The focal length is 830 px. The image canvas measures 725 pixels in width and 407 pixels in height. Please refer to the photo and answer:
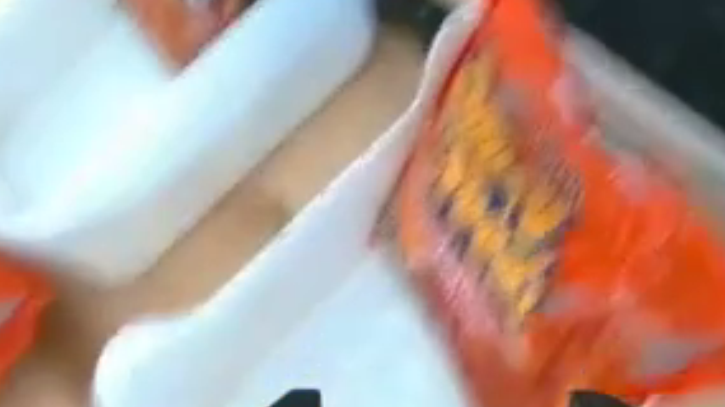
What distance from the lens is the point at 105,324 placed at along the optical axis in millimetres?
375

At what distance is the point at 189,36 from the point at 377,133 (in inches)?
3.63

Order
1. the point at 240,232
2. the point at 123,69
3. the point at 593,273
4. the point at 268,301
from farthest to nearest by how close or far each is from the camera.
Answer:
the point at 123,69
the point at 240,232
the point at 268,301
the point at 593,273

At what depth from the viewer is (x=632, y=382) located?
0.224 metres

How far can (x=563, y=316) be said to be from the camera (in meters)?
0.242

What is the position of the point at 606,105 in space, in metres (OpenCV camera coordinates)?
(0.073, -0.029, 0.249)

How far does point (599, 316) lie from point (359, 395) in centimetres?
12.2

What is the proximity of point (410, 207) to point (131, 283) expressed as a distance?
15.2 cm

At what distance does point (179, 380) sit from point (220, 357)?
0.019 m

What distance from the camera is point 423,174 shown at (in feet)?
0.979

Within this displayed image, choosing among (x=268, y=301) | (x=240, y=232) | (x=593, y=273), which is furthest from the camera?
(x=240, y=232)

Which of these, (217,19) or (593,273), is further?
(217,19)

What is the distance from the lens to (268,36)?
1.092 feet

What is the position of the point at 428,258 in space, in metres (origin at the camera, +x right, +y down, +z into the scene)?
(0.023, 0.020, 0.289)

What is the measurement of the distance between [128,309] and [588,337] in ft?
0.731

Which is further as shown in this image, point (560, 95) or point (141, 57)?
point (141, 57)

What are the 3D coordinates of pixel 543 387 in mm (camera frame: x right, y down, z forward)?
(56, 57, 249)

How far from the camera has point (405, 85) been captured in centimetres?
38.4

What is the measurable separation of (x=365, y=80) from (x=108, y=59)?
0.143 metres

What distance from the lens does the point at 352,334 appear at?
0.335m

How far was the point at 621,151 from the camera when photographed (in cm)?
23.4

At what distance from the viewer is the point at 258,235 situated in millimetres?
373

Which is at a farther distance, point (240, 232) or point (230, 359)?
point (240, 232)
